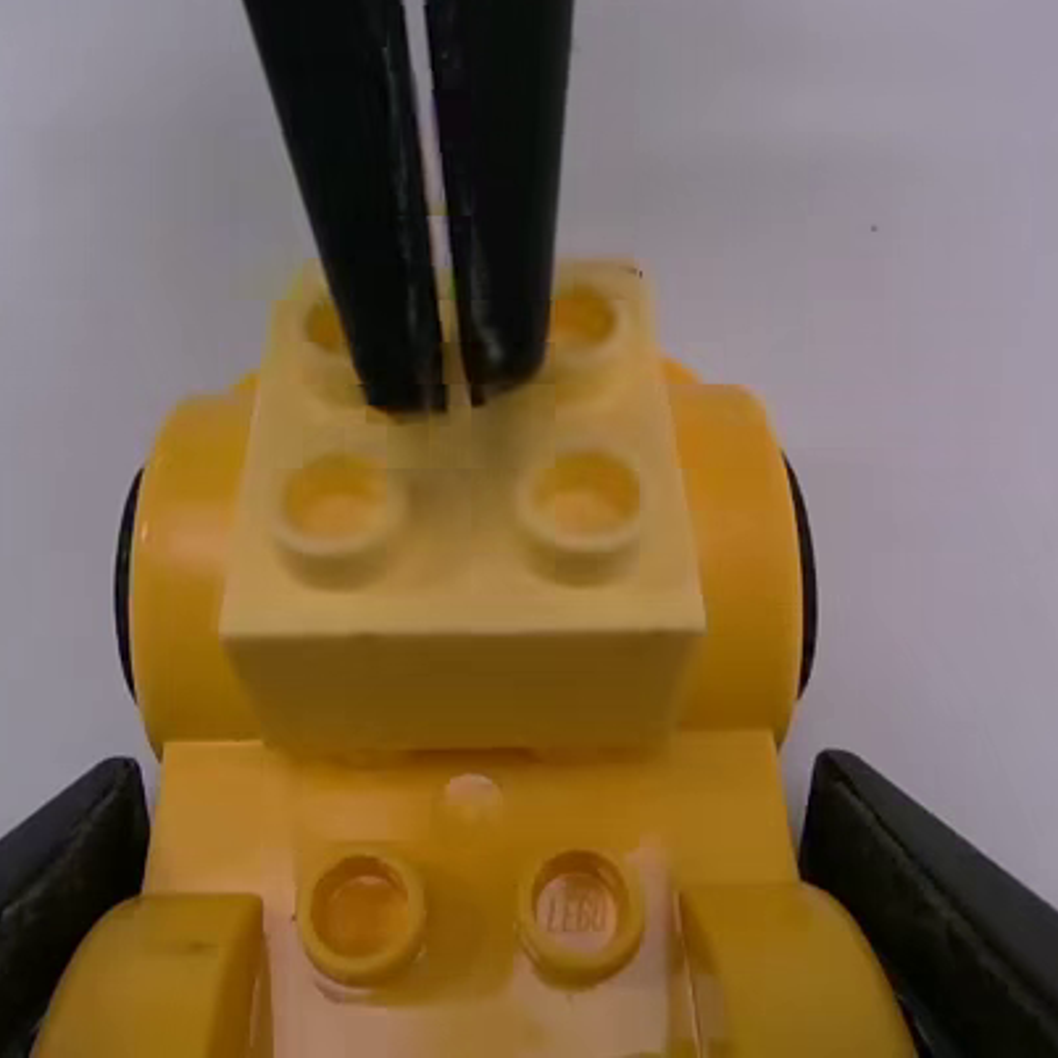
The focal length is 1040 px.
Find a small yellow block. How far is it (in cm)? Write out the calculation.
Pixel: (467, 577)
Edges: (234, 524), (686, 500)
Apparent size = sqrt((686 - 234)^2 + (524 - 500)^2) = 453 px
Physical size ≈ 3.0 cm
Distance from the camera = focal length * physical size / apparent size = 1040 * 3.0 / 453 = 6.9 cm
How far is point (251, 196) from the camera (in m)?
0.151
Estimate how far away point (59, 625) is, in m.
0.112
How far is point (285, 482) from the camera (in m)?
0.069
